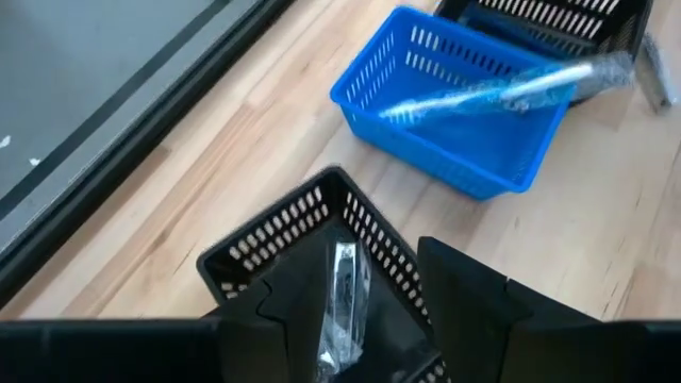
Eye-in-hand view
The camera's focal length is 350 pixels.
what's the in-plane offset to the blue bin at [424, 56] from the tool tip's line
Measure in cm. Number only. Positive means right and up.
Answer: (6.1, 6.6)
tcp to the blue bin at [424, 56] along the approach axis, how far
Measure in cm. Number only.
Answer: 23.6
